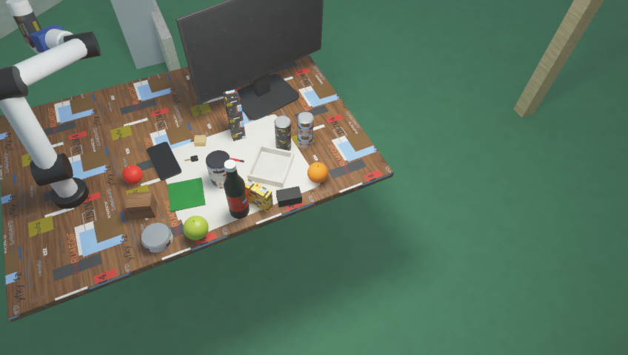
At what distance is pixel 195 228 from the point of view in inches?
47.61

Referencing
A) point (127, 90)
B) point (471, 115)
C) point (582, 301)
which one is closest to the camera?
point (127, 90)

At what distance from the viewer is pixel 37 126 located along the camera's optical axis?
1.130 m

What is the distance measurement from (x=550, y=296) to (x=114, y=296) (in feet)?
6.478

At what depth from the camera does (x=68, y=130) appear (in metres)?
1.497

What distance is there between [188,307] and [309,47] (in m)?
1.222

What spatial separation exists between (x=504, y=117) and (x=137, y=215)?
224.2cm

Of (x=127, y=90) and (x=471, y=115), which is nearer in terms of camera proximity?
(x=127, y=90)

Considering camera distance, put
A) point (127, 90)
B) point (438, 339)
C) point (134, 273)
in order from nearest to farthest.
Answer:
1. point (134, 273)
2. point (127, 90)
3. point (438, 339)

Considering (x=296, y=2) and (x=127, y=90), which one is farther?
(x=127, y=90)

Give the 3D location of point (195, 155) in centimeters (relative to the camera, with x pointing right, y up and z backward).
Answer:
(-39.7, 7.3, -144.0)

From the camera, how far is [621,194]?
2.321 meters

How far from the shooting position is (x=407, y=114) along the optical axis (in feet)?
8.668

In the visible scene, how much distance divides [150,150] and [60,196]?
30.1 cm

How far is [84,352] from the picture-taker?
176.6cm

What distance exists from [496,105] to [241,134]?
189.4cm

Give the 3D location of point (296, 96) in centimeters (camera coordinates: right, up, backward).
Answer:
(-6.6, 30.5, -161.5)

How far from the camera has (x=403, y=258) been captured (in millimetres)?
2060

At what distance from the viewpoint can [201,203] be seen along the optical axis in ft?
4.353

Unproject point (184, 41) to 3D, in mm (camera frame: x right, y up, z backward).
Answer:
(-373, 394, -1237)

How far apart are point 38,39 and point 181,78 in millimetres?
479

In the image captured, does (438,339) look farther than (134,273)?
Yes

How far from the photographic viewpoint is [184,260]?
79.59 inches
